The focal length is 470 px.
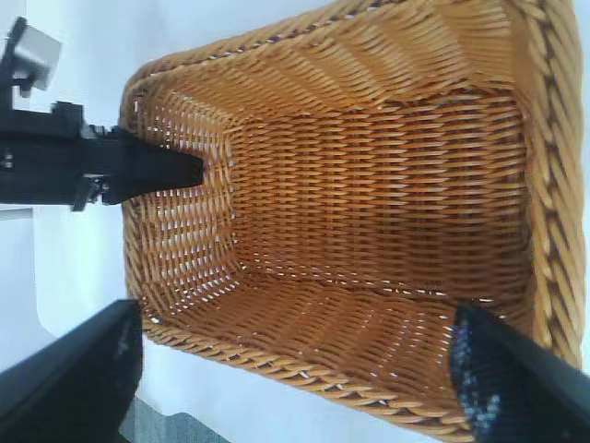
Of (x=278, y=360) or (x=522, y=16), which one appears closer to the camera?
(x=522, y=16)

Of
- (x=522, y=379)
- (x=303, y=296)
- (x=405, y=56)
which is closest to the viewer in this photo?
(x=522, y=379)

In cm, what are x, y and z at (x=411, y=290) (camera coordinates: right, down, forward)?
(6.4, 4.7, 28.3)

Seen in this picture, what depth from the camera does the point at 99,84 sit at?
19.29 inches

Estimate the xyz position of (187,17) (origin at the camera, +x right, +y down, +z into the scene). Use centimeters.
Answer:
(-9.8, -16.4, 40.0)

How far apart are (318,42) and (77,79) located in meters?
0.381

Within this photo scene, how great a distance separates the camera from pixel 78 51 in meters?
0.508

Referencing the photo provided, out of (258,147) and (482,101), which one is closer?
(482,101)

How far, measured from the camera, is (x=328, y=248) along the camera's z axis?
0.320 metres

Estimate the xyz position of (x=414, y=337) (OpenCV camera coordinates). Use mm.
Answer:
(59, 67, 254)

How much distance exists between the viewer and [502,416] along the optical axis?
0.097 meters

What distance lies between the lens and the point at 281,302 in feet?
1.043

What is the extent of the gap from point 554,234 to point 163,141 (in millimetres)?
264

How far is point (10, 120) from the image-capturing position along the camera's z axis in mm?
252

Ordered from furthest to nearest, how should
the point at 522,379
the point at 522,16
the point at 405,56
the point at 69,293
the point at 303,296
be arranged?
the point at 69,293, the point at 303,296, the point at 405,56, the point at 522,16, the point at 522,379

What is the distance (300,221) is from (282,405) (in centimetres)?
14.0

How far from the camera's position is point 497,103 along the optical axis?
0.828 ft

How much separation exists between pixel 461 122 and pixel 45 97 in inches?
19.46

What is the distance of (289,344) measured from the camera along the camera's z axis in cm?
26.8

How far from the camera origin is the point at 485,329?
0.343ft

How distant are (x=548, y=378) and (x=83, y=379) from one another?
3.35 inches

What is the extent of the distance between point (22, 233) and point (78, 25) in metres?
0.284

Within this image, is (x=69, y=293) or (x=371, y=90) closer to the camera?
(x=371, y=90)
